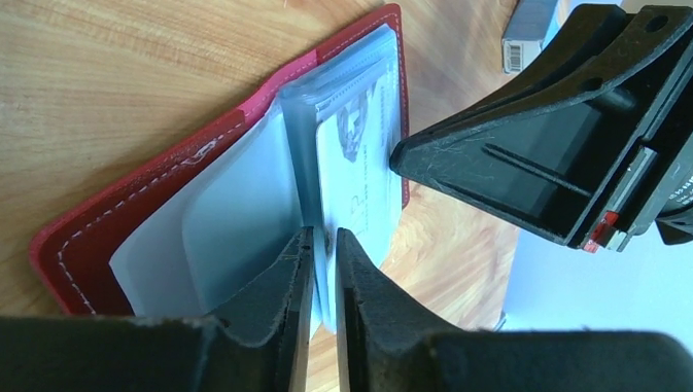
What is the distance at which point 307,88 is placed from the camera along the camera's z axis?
133 mm

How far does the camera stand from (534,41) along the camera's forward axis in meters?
0.351

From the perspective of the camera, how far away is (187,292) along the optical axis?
11.2 centimetres

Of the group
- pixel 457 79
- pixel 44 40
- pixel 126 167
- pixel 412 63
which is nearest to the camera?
pixel 44 40

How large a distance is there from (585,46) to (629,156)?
0.169 feet

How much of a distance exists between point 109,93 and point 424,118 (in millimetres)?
188

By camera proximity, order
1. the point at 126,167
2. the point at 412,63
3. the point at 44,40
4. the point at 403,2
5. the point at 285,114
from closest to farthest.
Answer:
1. the point at 44,40
2. the point at 126,167
3. the point at 285,114
4. the point at 403,2
5. the point at 412,63

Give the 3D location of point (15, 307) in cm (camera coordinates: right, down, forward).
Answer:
(-6.4, 2.1, 8.3)

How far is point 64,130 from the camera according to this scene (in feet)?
0.273

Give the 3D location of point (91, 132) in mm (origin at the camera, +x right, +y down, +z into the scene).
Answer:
(-52, -13, 88)

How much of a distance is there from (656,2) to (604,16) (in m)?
0.033

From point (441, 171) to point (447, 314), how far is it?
256mm

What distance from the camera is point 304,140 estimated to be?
0.429ft

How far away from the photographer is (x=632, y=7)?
0.214m

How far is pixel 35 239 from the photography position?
0.269 ft

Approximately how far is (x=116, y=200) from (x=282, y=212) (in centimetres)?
5.2

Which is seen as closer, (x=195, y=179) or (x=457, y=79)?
(x=195, y=179)

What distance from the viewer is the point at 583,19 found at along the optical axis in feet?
0.663

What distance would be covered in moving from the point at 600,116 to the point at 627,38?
31 millimetres

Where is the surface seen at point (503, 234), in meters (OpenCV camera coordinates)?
(0.198, 0.048, 0.574)

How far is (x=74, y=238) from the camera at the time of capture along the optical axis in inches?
3.42

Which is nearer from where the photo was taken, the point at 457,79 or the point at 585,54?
the point at 585,54

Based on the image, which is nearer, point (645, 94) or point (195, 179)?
point (195, 179)
